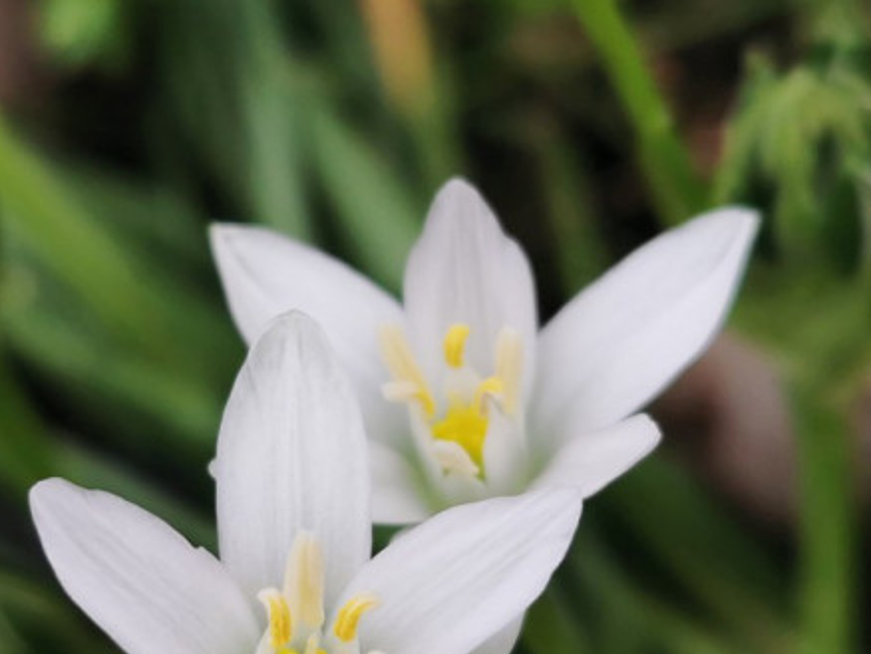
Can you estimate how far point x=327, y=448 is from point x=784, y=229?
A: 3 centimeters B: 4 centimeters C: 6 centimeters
B: 4 centimeters
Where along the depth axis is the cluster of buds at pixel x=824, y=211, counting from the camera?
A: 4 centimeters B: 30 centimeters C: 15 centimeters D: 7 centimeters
C: 15 centimeters
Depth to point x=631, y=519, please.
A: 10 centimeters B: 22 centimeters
B: 22 centimeters
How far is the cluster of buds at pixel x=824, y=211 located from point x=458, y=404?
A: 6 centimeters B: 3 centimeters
B: 3 centimeters
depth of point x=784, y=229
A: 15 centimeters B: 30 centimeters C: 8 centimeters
A: 15 centimeters
